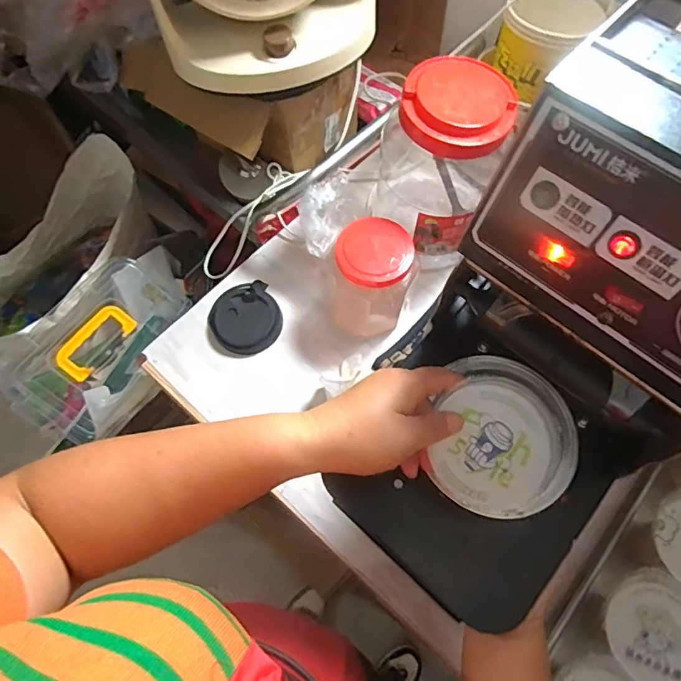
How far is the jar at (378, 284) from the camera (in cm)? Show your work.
Edge pixels: (372, 216), (372, 336)
Physical size: about 14.8 cm
Size in the image = 336 - 216 = 120 px
Focal length: about 480 px
Distance from the camera = focal length * physical size / size in the image = 480 * 14.8 / 120 = 59.2 cm
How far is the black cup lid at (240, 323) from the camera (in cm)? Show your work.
Edge pixels: (213, 337), (276, 302)
Physical size: about 9.4 cm
Size in the image = sqrt((276 - 213)^2 + (337 - 302)^2) = 72 px
Distance from the camera = focal length * physical size / size in the image = 480 * 9.4 / 72 = 62.7 cm
